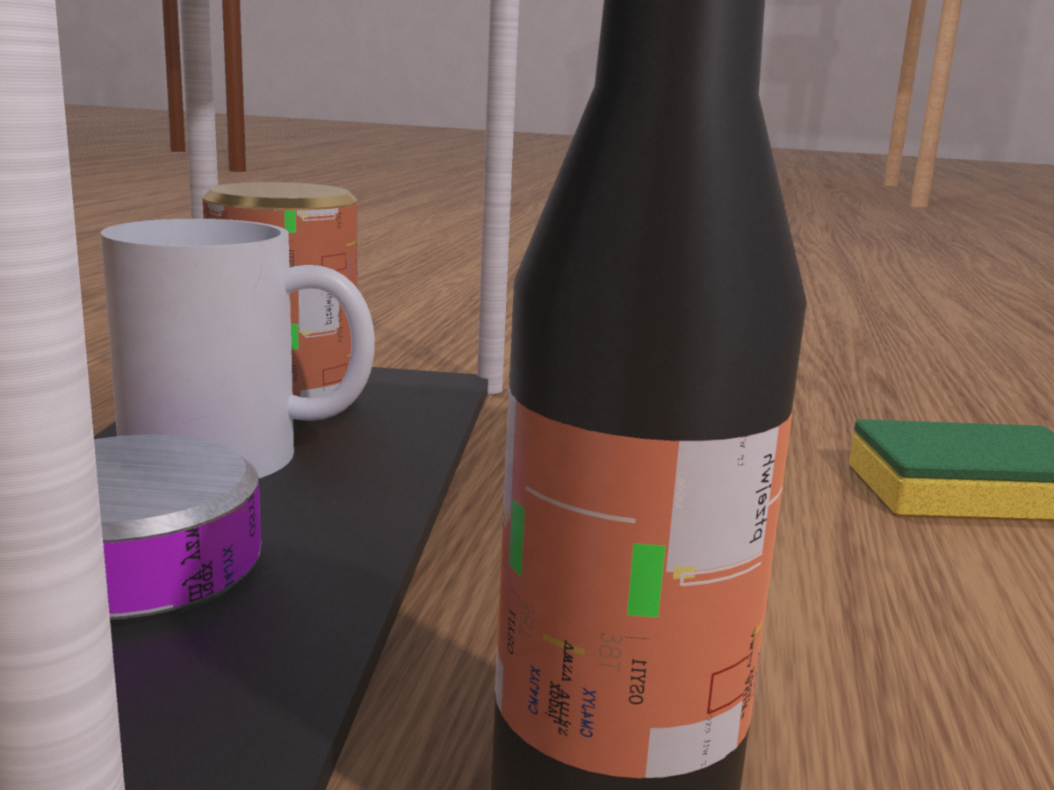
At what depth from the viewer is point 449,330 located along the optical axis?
726 millimetres

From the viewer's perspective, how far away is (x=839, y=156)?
2.864 meters

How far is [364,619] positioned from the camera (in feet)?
1.061

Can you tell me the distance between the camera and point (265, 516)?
1.289 feet

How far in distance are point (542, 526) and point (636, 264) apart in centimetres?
5.7

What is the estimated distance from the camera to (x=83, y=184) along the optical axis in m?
1.424

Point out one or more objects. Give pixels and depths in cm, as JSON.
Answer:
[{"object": "mug", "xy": [218, 334], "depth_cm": 40.0}]

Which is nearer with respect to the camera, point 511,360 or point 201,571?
point 511,360

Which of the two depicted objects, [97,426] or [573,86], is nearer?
[97,426]

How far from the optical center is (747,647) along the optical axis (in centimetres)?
21.2

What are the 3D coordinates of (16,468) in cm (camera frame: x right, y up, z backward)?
(-5.2, -0.7, -10.2)

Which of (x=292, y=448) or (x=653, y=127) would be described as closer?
(x=653, y=127)

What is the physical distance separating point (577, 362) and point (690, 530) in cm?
3.9

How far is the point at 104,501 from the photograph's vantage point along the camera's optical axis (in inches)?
12.46

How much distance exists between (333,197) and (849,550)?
0.927 ft

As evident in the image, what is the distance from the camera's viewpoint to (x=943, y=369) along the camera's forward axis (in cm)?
69.0

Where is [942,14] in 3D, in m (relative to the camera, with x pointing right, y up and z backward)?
(0.662, 0.606, -1.597)

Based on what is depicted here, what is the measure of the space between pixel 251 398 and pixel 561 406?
254mm
